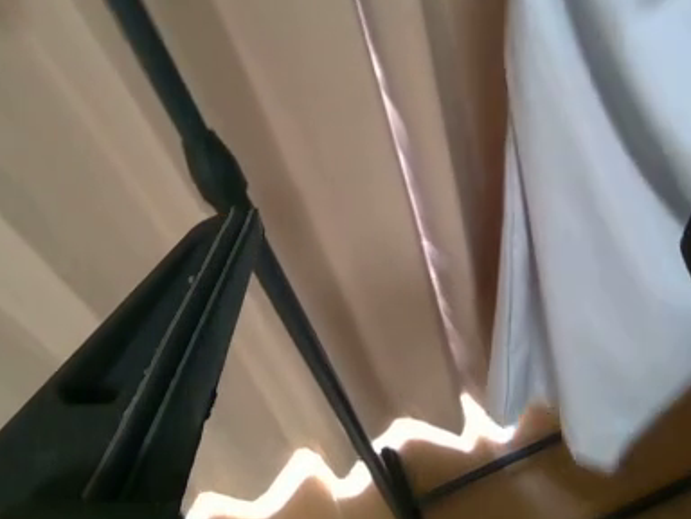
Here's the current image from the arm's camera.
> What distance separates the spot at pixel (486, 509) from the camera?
42.3 inches
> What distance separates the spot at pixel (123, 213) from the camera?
27.3 inches
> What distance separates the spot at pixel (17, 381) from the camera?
32.7 inches
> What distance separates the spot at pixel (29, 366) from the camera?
32.4 inches
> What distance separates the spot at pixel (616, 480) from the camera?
40.0 inches
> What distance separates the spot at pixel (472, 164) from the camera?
27.9 inches
